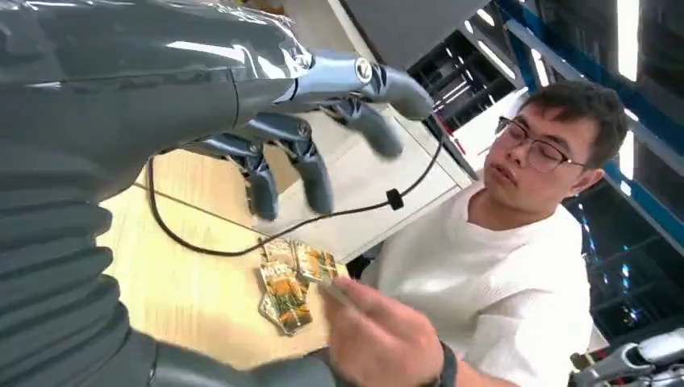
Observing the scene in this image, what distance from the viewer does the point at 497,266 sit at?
1.768 feet

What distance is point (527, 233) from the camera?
545 mm

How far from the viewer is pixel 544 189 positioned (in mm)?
514

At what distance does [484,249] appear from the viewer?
559mm

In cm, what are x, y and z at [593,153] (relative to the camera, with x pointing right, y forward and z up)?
(34.7, 48.3, 5.9)

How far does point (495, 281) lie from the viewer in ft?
1.73

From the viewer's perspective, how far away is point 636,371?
141.9cm

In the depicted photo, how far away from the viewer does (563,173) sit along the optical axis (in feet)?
1.63

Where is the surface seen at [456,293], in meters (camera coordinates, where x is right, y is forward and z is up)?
(0.176, 0.555, -0.159)

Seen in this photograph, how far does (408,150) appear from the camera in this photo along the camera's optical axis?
422 mm

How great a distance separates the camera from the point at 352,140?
398 mm
